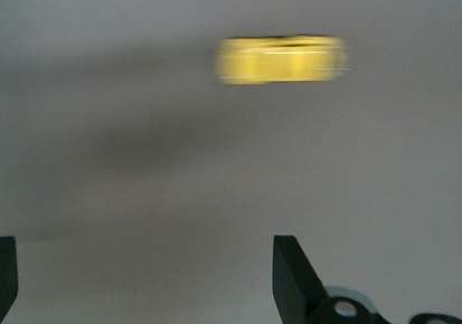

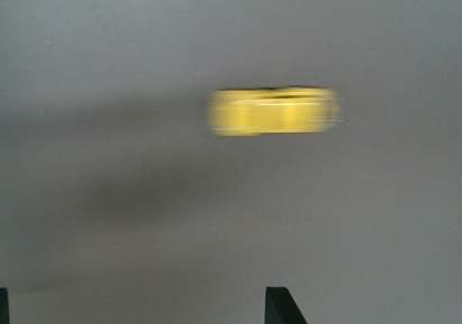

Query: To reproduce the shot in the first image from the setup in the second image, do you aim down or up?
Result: Down
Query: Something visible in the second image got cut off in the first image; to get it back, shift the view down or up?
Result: Up
